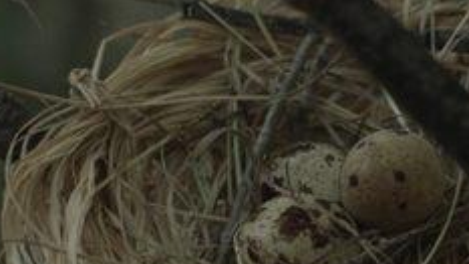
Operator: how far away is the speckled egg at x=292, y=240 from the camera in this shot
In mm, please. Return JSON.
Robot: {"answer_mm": 631}
